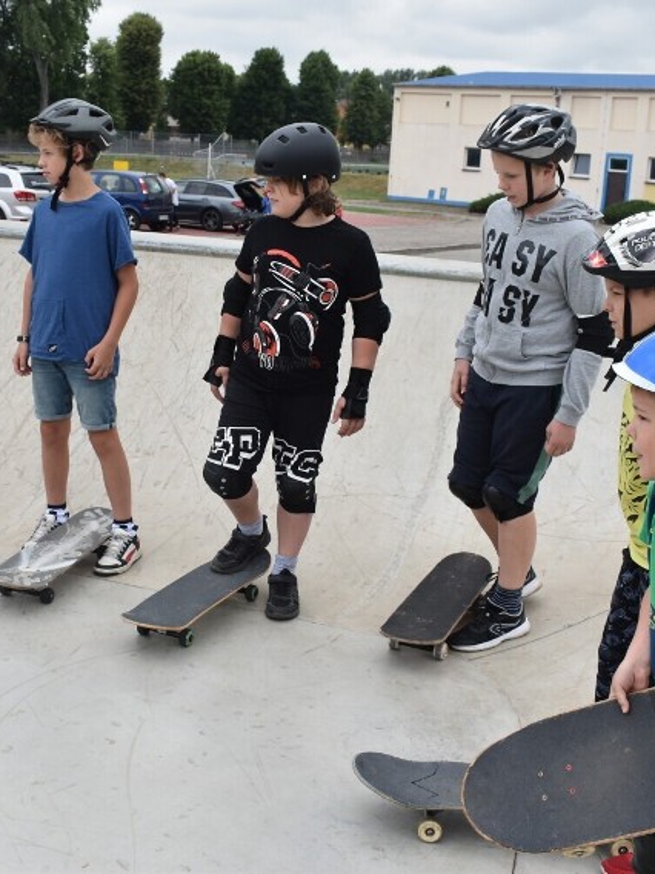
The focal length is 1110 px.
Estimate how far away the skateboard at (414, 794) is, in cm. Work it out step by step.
Edge pixels: (352, 765), (469, 765)
Physical size ≈ 35.5 cm
Apparent size = 469 - 352 = 117 px
Depth = focal length * physical size / apparent size = 1110 * 35.5 / 117 = 336.8 cm
